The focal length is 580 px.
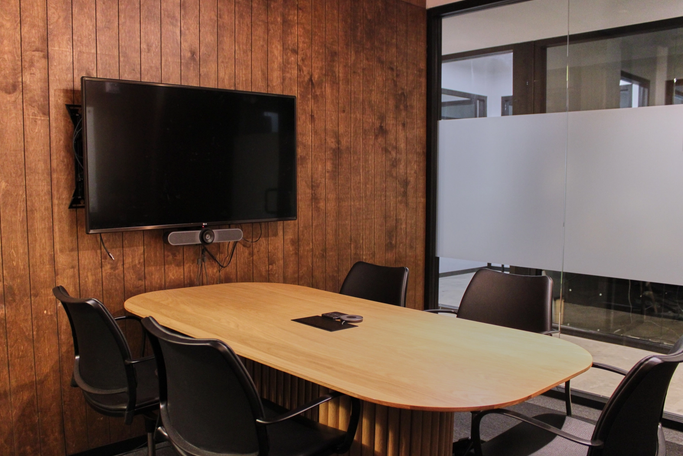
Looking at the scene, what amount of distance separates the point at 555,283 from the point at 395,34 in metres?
2.25

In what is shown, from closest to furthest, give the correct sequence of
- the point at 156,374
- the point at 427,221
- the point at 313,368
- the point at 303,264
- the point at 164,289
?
the point at 313,368 < the point at 156,374 < the point at 164,289 < the point at 303,264 < the point at 427,221

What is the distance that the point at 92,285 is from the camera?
3.13 m

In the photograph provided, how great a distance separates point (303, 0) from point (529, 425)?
304 cm

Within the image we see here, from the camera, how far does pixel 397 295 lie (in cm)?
342

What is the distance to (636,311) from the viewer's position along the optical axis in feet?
11.9

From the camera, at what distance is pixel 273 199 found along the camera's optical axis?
3767 mm

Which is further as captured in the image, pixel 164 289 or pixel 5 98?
pixel 164 289

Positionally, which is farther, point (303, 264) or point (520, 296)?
point (303, 264)

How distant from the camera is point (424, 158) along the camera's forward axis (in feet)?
16.1

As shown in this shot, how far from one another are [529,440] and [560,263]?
6.75ft

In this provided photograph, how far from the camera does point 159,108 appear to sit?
321cm

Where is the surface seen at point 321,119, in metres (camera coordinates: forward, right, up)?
(4.13, -0.14, 0.77)

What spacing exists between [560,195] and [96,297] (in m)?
3.04

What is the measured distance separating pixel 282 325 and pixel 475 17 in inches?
124

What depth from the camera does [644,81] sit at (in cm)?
357

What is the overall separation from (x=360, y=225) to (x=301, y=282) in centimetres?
68

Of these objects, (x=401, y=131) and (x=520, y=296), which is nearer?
(x=520, y=296)

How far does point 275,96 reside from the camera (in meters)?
3.73

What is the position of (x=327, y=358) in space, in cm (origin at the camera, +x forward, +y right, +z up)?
(210, -5, -47)

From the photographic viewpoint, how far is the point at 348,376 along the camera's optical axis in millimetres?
1917

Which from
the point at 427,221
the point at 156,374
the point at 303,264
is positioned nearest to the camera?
the point at 156,374

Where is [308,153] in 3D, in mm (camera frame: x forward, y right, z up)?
(4066, -229, 518)
